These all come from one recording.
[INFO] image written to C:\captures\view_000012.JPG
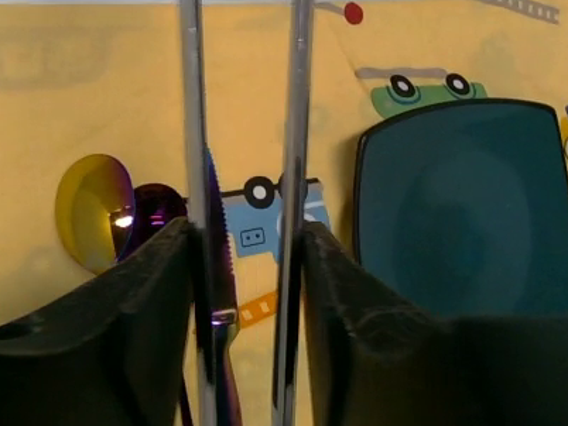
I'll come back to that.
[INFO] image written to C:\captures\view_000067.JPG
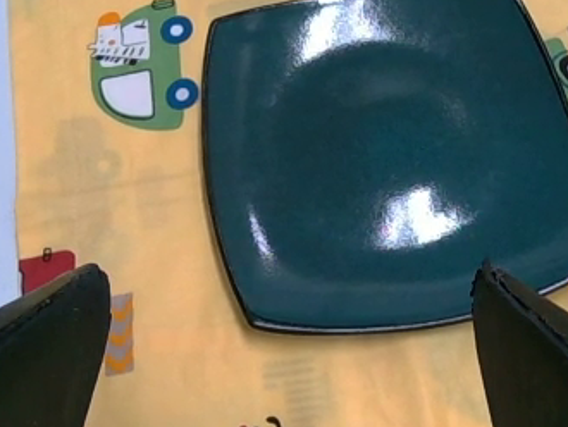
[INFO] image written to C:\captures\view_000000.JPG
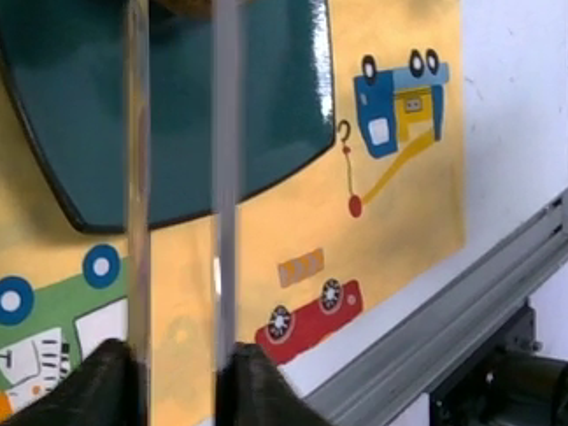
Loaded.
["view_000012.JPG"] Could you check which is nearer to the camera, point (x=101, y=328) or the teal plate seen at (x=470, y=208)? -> point (x=101, y=328)
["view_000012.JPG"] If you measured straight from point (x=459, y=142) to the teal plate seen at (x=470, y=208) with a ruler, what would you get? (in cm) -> 4.2 cm
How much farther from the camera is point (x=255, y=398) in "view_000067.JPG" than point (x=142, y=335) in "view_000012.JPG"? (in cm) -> 22.0 cm
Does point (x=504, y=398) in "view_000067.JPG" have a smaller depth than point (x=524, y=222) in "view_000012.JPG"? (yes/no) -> yes
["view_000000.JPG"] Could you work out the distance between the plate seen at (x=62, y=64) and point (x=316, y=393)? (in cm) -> 25.2 cm
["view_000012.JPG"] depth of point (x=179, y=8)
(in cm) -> 28.7 cm
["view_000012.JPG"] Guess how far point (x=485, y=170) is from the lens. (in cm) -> 36.3 cm
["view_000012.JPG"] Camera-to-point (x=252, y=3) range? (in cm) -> 30.7 cm
